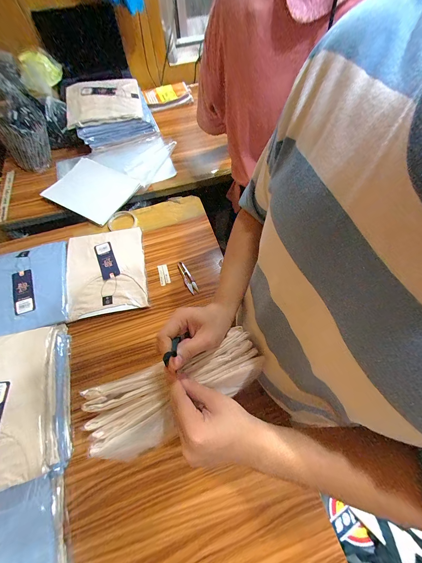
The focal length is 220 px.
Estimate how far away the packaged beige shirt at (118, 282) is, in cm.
61.4
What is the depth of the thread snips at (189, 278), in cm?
61.8
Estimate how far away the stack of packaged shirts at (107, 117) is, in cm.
82.6
